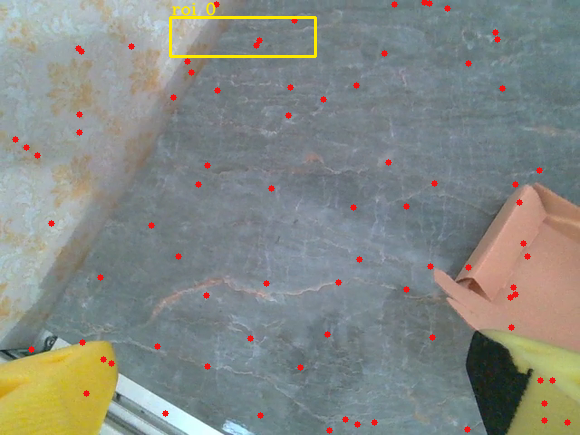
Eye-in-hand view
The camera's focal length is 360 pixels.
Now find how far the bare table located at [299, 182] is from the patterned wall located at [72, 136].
22.4 cm

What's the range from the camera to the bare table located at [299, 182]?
37.2 cm

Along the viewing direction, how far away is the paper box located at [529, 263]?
32.6 cm

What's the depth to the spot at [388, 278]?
33.5 cm

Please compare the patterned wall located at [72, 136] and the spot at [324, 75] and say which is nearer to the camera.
the patterned wall located at [72, 136]

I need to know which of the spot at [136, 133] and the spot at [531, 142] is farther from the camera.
the spot at [136, 133]

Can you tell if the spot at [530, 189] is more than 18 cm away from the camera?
yep

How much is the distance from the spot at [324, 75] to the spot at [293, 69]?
3.6 cm

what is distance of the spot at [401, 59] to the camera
40.2 cm

